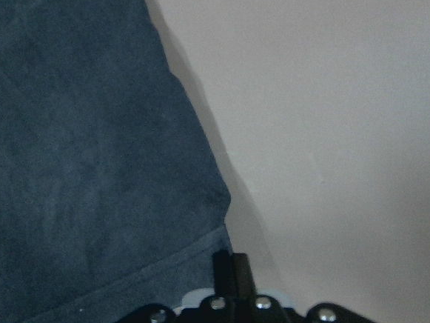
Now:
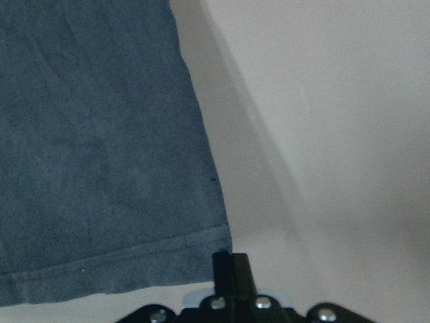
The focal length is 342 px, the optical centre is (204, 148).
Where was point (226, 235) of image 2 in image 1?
moved
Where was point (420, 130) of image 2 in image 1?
out of view
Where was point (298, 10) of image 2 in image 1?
[303, 49]
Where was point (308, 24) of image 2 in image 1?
[316, 65]
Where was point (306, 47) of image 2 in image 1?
[315, 91]
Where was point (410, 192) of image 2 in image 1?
out of view
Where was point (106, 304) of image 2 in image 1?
out of view
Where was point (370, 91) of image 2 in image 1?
[393, 144]
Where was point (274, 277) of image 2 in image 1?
out of view
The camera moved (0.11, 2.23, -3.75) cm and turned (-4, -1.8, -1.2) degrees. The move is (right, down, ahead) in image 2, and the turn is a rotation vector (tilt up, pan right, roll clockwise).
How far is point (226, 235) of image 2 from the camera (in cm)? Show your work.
In image 1: it moved, so can't triangulate
Estimated depth ~ 19.4 cm
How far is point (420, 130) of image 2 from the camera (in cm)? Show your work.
In image 1: out of view, so can't triangulate
Estimated depth ~ 20.1 cm
